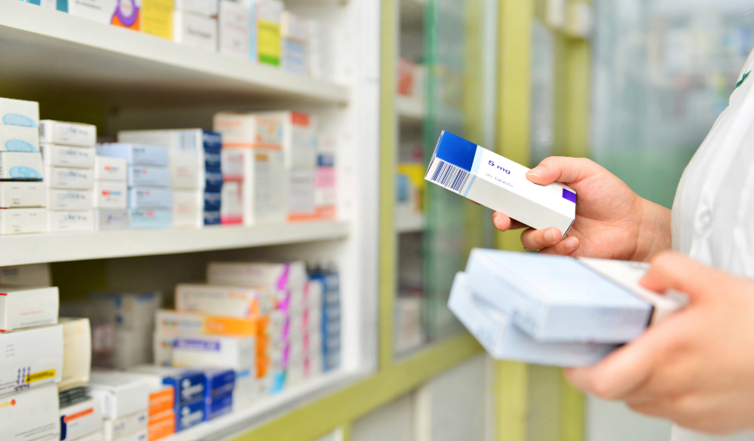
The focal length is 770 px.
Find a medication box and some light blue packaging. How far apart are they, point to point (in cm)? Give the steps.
Medication box: pixel (513, 336), depth ≈ 43.0 cm
Light blue packaging: pixel (557, 297), depth ≈ 41.0 cm
Offset in the image plane ≈ 3.1 cm
Depth offset = 43.0 - 41.0 = 2.0 cm
Distance = sqrt(offset in the image plane^2 + depth offset^2) = sqrt(3.1^2 + 2.0^2) = 3.7 cm
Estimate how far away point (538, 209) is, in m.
0.59
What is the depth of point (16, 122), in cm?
60.2
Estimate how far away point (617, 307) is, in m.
0.42
